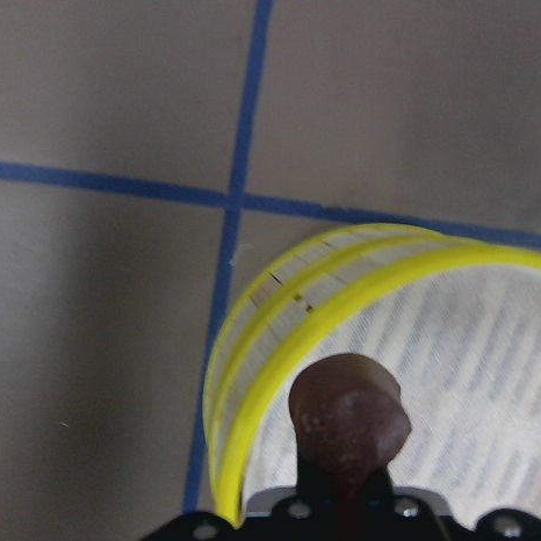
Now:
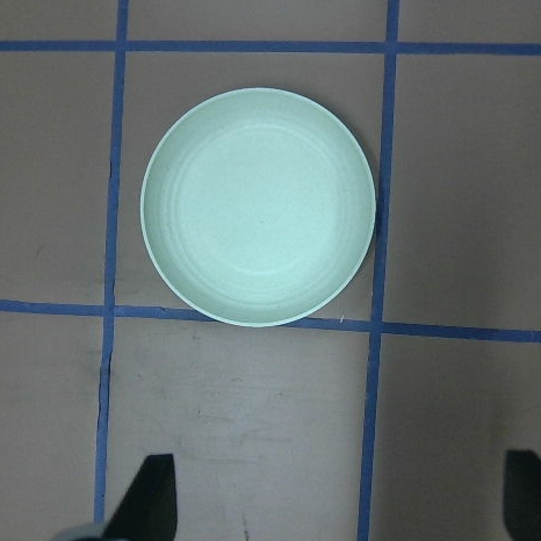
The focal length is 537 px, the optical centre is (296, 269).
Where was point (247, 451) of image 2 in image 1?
out of view
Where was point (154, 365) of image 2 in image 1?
out of view
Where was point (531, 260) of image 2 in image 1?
[33, 52]
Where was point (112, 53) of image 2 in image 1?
out of view
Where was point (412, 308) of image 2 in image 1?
out of view
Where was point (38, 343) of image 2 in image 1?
out of view
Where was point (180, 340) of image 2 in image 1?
out of view
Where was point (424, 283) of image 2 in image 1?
out of view
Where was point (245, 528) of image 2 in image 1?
out of view
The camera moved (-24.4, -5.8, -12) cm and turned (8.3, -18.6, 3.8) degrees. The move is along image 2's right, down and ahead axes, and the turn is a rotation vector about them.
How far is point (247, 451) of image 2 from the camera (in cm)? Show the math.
Same point in image 1: out of view, so can't triangulate
Estimated depth ≈ 48.1 cm
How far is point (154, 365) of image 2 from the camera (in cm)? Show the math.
Same point in image 1: out of view, so can't triangulate
Estimated depth ≈ 48.8 cm
